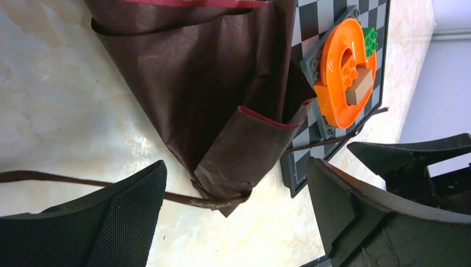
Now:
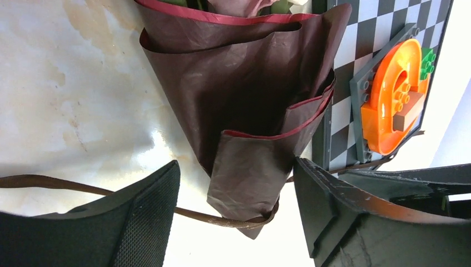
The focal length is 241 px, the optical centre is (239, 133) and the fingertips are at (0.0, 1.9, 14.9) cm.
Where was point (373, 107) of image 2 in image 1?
[324, 83]
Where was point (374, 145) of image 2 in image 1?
[332, 120]
